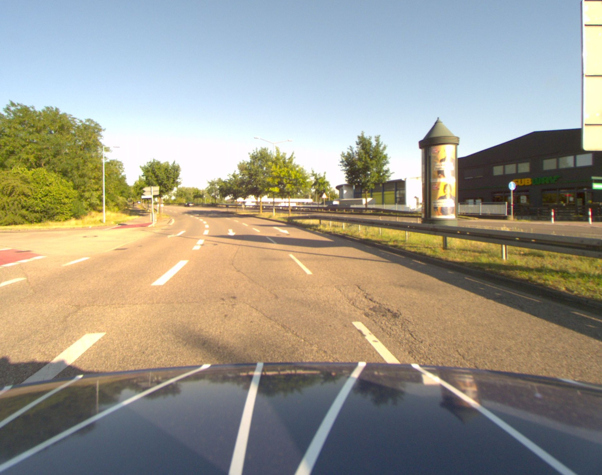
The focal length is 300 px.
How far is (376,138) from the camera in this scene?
3685cm

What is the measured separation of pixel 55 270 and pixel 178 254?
12.6 ft

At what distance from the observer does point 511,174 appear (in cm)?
3416

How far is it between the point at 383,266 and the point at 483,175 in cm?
3473

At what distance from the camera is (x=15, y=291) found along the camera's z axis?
5779 millimetres

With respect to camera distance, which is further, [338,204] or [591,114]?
[338,204]

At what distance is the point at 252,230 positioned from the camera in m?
20.3

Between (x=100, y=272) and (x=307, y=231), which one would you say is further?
(x=307, y=231)

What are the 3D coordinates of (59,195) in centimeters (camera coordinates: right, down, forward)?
(-2461, -413, 2725)

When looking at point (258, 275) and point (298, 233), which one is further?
point (298, 233)

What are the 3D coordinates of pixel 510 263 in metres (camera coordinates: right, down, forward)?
(4.66, 0.55, 7.64)

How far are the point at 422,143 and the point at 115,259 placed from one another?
1430 cm

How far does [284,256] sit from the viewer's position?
10438 mm

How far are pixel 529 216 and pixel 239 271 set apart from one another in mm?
31722

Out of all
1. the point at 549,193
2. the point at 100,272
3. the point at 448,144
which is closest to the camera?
the point at 100,272

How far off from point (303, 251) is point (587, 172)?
30677mm

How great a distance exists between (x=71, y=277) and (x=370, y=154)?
114 ft

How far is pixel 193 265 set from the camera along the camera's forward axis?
8.94 meters

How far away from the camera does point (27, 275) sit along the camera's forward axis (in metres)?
7.21

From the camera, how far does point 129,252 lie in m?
11.5

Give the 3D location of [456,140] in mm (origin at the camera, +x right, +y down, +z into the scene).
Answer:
(6992, -4488, 14599)

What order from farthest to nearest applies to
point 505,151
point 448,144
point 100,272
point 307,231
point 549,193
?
point 505,151 > point 549,193 > point 307,231 > point 448,144 > point 100,272

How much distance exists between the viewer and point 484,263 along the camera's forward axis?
25.7 feet
